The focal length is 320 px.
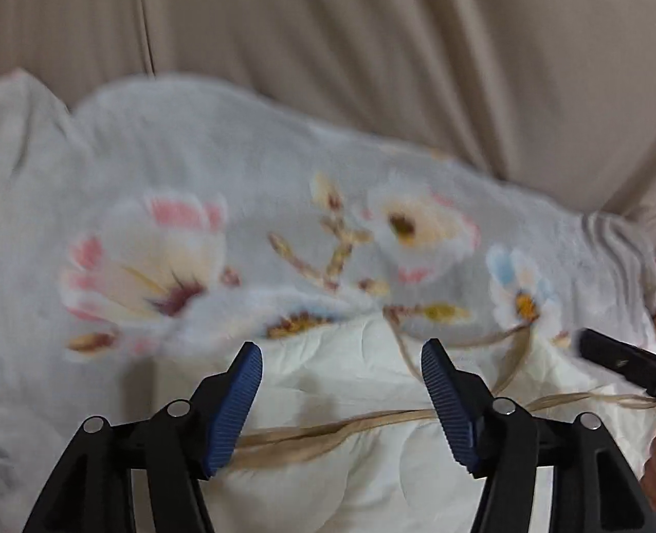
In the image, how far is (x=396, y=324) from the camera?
1.043 feet

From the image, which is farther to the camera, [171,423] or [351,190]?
[351,190]

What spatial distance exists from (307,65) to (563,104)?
0.415 m

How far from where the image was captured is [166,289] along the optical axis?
267mm

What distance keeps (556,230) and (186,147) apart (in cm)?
65.5

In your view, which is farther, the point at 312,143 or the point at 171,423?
the point at 312,143

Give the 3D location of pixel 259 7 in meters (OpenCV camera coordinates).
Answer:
(-0.091, -0.328, 0.295)

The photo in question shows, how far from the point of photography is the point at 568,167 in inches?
18.76

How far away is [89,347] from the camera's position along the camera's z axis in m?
0.207

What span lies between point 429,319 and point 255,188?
25.3 centimetres

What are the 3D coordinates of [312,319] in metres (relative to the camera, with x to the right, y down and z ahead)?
(-0.015, 0.050, 0.296)

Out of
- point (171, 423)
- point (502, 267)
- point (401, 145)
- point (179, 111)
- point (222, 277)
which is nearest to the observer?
point (171, 423)

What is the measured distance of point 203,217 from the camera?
317 millimetres

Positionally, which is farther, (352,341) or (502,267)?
(502,267)

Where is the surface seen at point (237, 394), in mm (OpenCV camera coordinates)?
(-29, 41, 92)

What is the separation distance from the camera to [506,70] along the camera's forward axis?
13.20 inches

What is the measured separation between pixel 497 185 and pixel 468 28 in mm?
318

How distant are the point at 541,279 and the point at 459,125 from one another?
27.8 centimetres

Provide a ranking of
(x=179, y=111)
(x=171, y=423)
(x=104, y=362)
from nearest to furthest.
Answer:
(x=171, y=423) < (x=104, y=362) < (x=179, y=111)

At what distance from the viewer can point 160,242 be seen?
287mm

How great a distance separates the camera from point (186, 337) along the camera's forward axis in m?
0.247

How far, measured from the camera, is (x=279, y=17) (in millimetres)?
309

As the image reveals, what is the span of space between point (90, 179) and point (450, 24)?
483 millimetres
